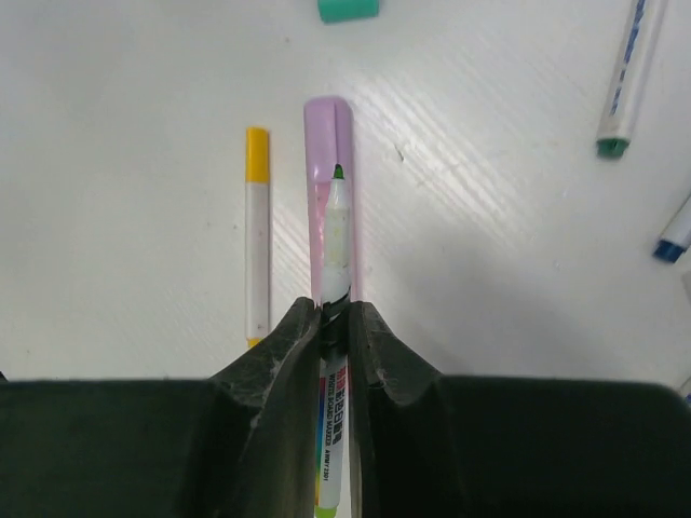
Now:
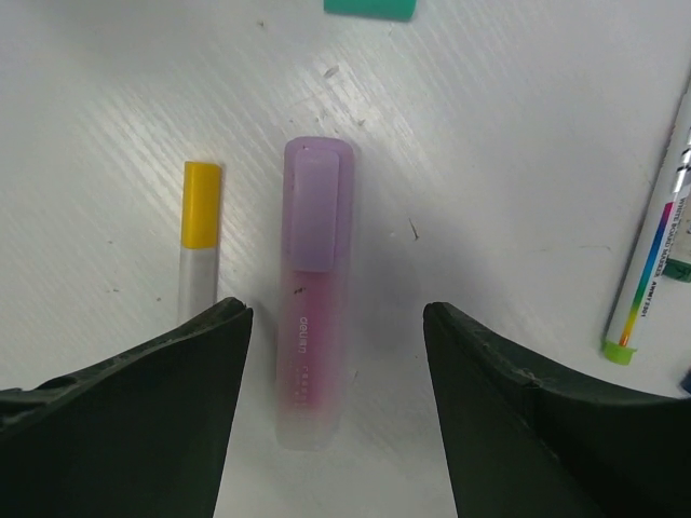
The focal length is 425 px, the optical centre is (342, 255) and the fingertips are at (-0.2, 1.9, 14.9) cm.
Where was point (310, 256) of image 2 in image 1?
[321, 171]
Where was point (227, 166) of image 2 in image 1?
[272, 132]
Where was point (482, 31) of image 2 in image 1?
[426, 14]
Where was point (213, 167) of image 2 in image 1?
[262, 131]
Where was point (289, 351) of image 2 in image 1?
[315, 243]
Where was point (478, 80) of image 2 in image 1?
[430, 42]
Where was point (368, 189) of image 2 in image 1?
[363, 129]
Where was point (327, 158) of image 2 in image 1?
[326, 105]
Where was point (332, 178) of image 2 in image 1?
[330, 117]
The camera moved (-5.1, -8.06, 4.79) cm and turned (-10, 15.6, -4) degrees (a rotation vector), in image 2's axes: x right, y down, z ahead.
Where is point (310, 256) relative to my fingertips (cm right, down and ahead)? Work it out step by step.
Match in image 1: (321, 171)
Lens distortion: small
Corrected for the turn = (321, 171) rotated by (10, -15.6, 4) degrees = (205, 77)
Shift in y = 77 - 256 = -179 px
Pixels from centre = 77 - 255 = -178 px
Depth = (focal length · move down - pixels from centre · move ahead) / shift = (425 · (-8.06) - (-178) · 4.79) / (-179) = (-3425.5 - (-852.62)) / (-179) = -2572.88 / (-179) = 14.4 cm
Right of the camera = (x - centre x) · depth / focal length = (310 - 342) · 14.4 / 425 = -1.1 cm
Down from the camera = (y - centre y) · depth / focal length = (256 - 255) · 14.4 / 425 = 0.0 cm
From the fingertips = (right, down, depth) - fingertips = (-1.1, 0.0, 14.4) - (-0.2, 1.9, 14.9) = (-0.9, -1.9, -0.5) cm
If I closed now, would that point be between the fingertips? maybe
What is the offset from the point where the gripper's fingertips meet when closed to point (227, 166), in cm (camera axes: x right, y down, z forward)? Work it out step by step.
Match in image 1: (272, 132)
Lens distortion: small
Corrected for the turn = (272, 132) rotated by (10, -15.6, 4) degrees = (147, 20)
Shift in y = 20 - 166 = -146 px
Pixels from centre = 20 - 255 = -235 px
Depth = (focal length · move down - pixels from centre · move ahead) / shift = (425 · (-8.06) - (-235) · 4.79) / (-146) = (-3425.5 - (-1125.65)) / (-146) = -2299.85 / (-146) = 15.8 cm
Right of the camera = (x - centre x) · depth / focal length = (227 - 342) · 15.8 / 425 = -4.3 cm
Down from the camera = (y - centre y) · depth / focal length = (166 - 255) · 15.8 / 425 = -3.3 cm
From the fingertips = (right, down, depth) - fingertips = (-4.3, -3.3, 15.8) - (-0.2, 1.9, 14.9) = (-4.1, -5.2, 0.9) cm
If I closed now, would that point be between the fingertips? no
